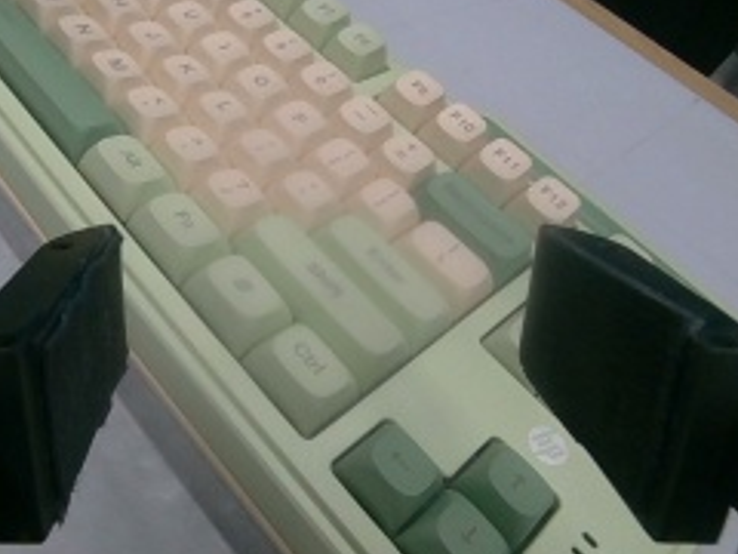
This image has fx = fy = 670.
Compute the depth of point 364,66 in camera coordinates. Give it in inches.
Estimated at 9.1 inches.

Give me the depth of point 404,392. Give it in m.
About 0.162 metres from the camera.

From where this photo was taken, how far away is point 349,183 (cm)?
Close to 19.3 centimetres.

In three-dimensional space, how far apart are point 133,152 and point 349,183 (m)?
Looks like 0.061 metres.

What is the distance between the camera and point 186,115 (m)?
Estimated at 0.192 metres.

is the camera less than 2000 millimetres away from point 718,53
yep

